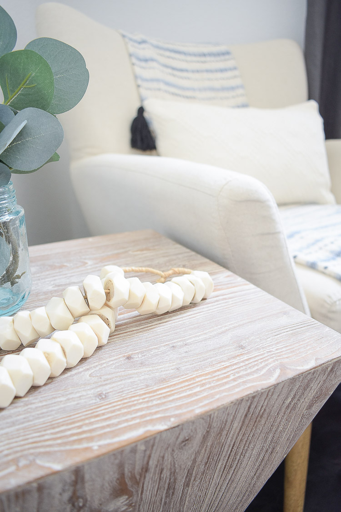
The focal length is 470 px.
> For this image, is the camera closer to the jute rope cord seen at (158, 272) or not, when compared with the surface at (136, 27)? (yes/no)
yes
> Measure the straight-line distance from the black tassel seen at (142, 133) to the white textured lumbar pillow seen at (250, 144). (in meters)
0.277 meters
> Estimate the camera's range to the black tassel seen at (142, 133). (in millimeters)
1183 millimeters
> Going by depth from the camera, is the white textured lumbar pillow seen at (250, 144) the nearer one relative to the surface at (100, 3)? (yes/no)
yes
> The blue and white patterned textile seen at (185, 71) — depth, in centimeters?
133.2 centimeters
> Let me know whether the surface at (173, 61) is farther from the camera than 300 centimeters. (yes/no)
no
